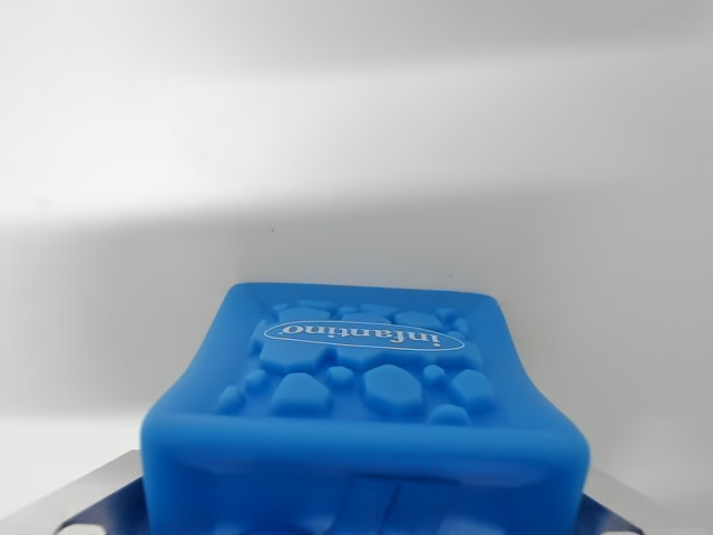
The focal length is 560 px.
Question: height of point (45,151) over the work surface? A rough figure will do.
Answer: around 0 centimetres

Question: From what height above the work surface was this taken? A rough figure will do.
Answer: around 11 centimetres

